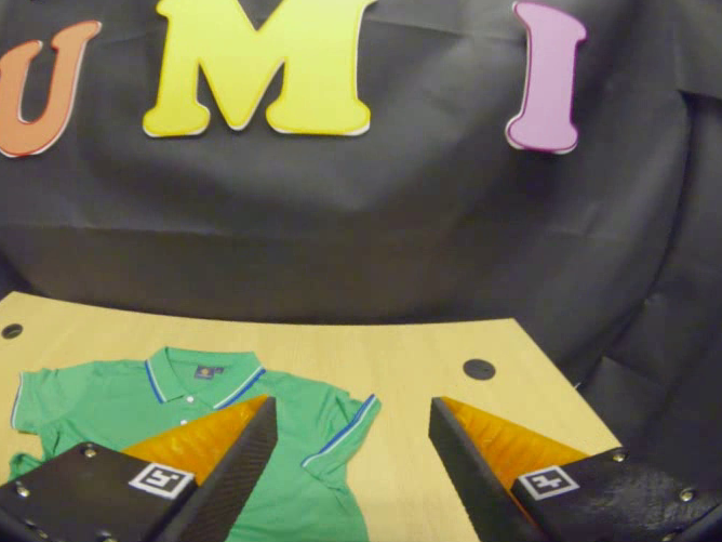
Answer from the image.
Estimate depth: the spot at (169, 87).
404 mm

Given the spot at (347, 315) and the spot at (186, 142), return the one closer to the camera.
The spot at (186, 142)

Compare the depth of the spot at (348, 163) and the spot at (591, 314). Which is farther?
The spot at (591, 314)

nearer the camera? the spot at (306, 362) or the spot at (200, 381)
The spot at (200, 381)

